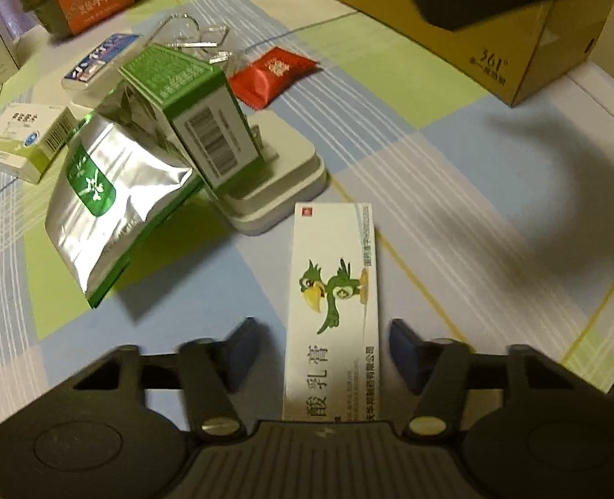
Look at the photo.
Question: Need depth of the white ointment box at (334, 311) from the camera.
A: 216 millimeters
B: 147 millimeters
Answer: B: 147 millimeters

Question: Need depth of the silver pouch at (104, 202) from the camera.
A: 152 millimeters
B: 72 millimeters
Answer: A: 152 millimeters

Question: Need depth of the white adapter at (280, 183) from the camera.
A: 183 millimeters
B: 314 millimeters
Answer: A: 183 millimeters

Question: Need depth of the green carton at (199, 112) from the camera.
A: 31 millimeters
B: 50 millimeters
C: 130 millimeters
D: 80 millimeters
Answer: C: 130 millimeters

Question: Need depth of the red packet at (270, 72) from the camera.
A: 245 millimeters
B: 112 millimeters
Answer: A: 245 millimeters

